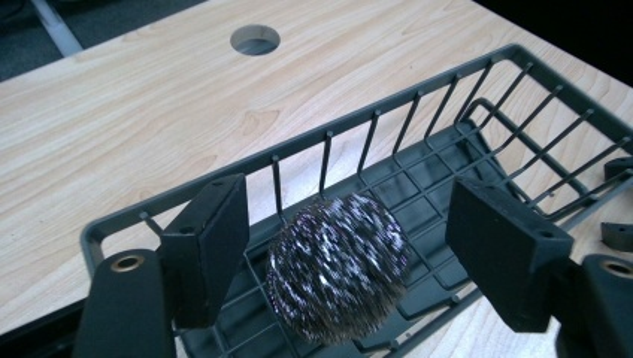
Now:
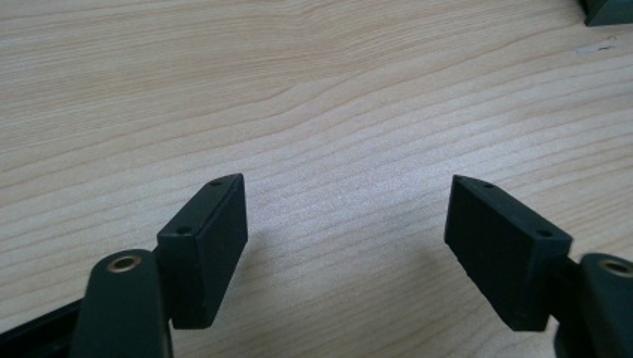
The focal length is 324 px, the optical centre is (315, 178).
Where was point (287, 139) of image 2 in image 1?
out of view
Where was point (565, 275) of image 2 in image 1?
on the gripper
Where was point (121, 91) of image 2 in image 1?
out of view
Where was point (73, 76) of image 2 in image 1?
out of view
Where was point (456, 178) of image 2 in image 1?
on the gripper
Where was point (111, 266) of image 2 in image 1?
on the gripper
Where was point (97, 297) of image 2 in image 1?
on the gripper
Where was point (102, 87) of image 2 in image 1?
out of view
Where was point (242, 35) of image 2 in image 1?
out of view
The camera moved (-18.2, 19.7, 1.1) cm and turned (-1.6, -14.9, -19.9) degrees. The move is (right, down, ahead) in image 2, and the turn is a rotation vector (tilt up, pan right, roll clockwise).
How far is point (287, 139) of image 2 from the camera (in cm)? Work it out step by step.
In image 1: out of view, so can't triangulate
Depth: about 13.3 cm
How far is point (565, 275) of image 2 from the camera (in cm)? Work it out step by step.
In image 1: it moves with the camera, so can't triangulate
Depth: about 6.5 cm
